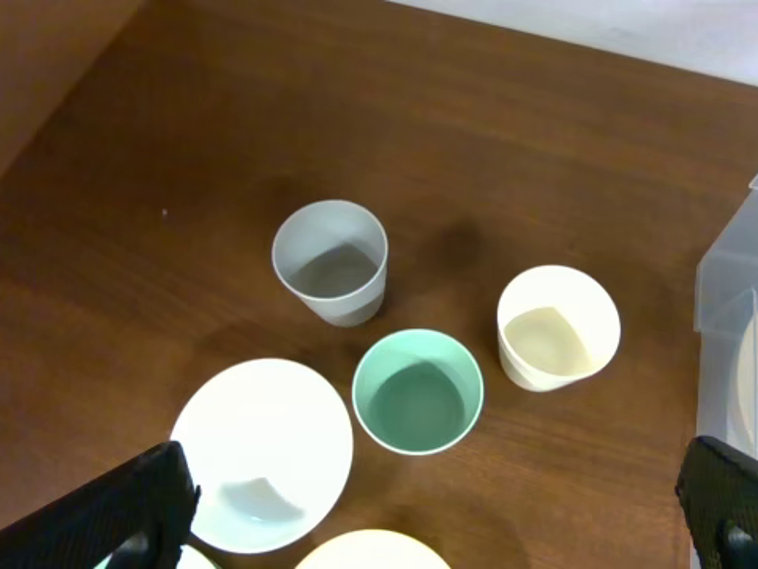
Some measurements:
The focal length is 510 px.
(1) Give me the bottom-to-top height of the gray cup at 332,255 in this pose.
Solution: 8.6 centimeters
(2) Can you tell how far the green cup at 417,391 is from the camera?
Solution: 38.4 centimeters
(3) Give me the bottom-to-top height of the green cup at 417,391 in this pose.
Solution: 7.2 centimeters
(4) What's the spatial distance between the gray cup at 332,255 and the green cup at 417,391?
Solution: 12.7 centimeters
